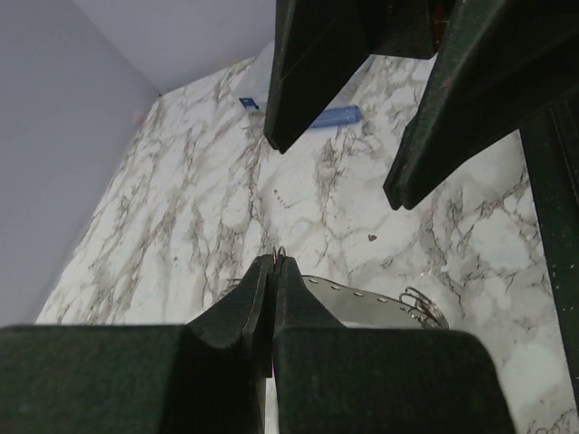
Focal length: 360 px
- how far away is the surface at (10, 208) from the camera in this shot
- Roughly 22.7 inches from the viewpoint.
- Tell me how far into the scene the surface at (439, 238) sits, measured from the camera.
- About 12.5 inches from the camera.
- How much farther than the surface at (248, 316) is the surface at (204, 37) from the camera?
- Looks like 25.3 inches.
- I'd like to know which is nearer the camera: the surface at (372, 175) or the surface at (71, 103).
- I'd say the surface at (372, 175).
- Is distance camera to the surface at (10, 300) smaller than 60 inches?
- yes
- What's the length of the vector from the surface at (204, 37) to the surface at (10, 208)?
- They're about 19.0 inches apart.
